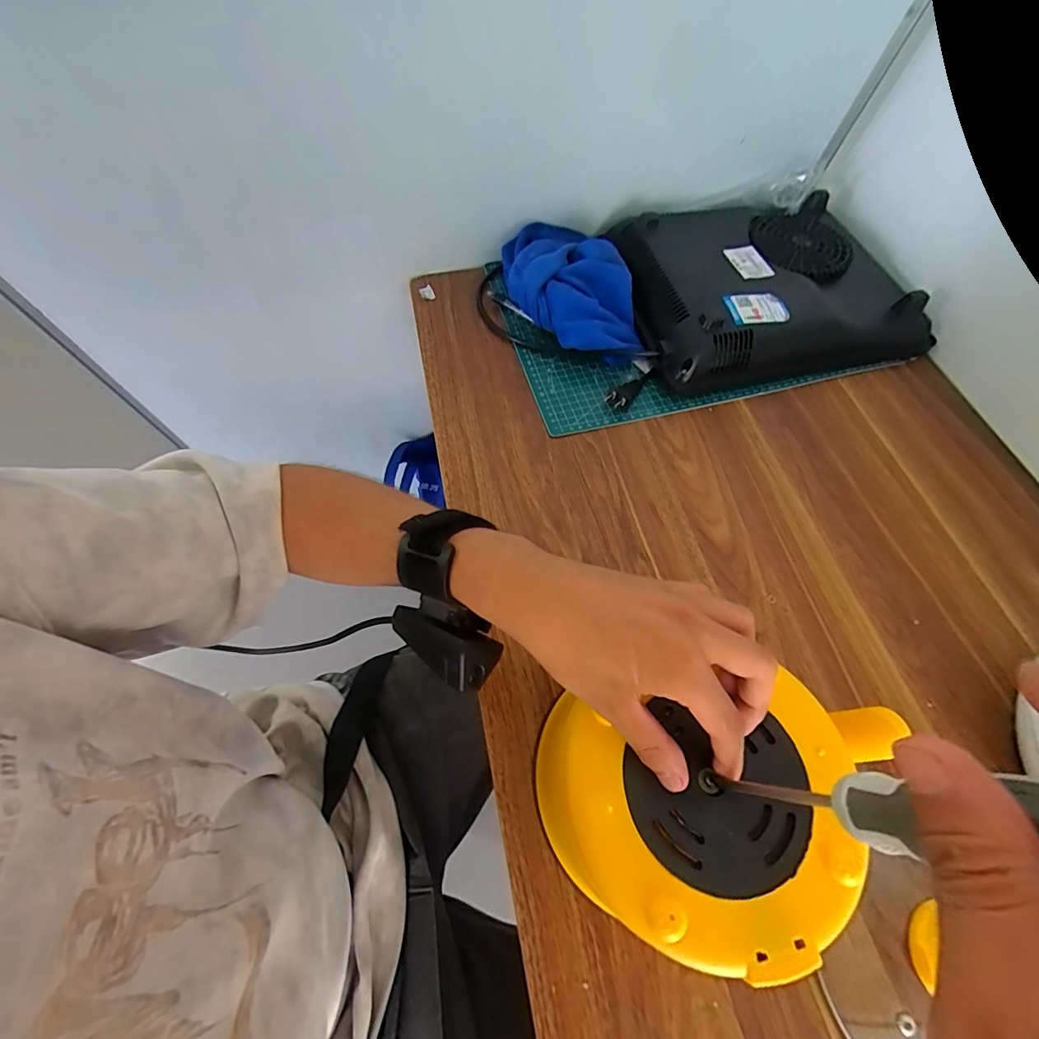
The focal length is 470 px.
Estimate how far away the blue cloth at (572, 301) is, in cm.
55.8
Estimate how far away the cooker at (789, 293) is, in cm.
58.1
